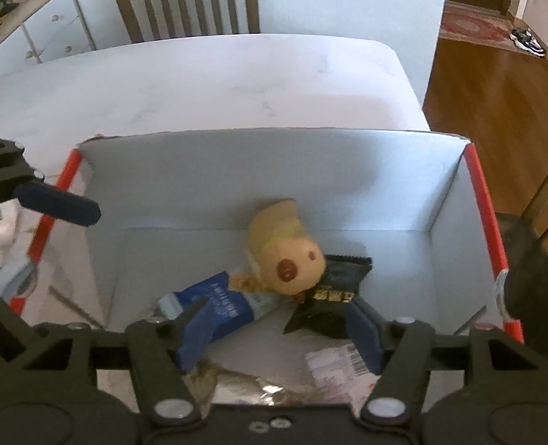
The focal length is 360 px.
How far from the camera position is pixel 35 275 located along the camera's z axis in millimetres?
190

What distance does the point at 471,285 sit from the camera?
194mm

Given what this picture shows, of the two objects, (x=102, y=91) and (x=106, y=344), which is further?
(x=102, y=91)

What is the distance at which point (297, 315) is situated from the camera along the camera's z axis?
0.234 m

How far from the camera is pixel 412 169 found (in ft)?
0.772

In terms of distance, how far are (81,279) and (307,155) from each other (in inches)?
7.42

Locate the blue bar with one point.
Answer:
(217, 301)

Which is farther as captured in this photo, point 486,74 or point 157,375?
point 486,74

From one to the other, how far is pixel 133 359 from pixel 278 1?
1217mm

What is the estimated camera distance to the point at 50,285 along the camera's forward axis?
0.667ft

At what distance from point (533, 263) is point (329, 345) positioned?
599 millimetres

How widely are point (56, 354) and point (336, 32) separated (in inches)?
49.84

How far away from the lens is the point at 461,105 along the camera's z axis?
1524mm

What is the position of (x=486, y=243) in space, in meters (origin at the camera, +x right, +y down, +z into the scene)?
(0.118, 0.012, 0.175)

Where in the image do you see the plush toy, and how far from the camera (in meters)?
(284,248), 0.226 meters

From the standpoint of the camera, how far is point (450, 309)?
0.229 m

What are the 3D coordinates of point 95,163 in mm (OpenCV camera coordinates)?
(-136, -45, 248)

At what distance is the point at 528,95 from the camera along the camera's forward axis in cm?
156.0

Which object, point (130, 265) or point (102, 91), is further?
point (102, 91)
